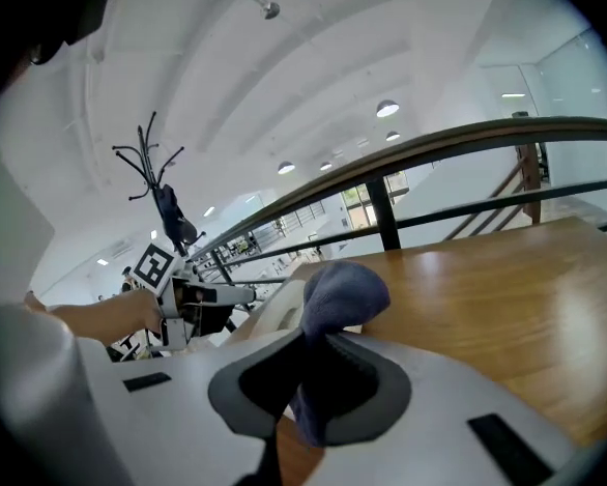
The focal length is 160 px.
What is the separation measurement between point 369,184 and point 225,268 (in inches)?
56.08

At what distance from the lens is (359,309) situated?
0.098 metres

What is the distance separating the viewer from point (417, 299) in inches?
9.15

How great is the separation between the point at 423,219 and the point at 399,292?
29.9 cm

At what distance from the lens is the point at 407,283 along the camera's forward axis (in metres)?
0.284

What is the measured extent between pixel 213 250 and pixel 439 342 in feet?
5.182

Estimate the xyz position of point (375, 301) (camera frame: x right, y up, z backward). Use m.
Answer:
(0.050, -0.040, -0.099)

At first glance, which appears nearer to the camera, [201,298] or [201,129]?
[201,298]

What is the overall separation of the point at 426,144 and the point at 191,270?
612 millimetres

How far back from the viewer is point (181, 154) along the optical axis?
3527 millimetres

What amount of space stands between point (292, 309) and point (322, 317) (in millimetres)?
175

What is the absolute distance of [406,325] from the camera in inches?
7.89

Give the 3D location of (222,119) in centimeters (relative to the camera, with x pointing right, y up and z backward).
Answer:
(-212.2, 321.5, -330.7)

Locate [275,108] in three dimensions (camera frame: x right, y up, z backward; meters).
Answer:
(-0.829, 3.789, -3.688)

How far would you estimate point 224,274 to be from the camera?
1432mm

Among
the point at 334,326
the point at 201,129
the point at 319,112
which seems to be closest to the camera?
the point at 334,326

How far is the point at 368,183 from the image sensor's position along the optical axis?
0.473 m

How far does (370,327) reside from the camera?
23.1cm

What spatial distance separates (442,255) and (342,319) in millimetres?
367

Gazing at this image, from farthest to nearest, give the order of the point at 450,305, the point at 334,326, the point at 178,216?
1. the point at 178,216
2. the point at 450,305
3. the point at 334,326

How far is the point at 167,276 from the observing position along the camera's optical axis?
0.176m

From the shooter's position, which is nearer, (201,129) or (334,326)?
(334,326)

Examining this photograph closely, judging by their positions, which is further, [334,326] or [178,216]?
[178,216]
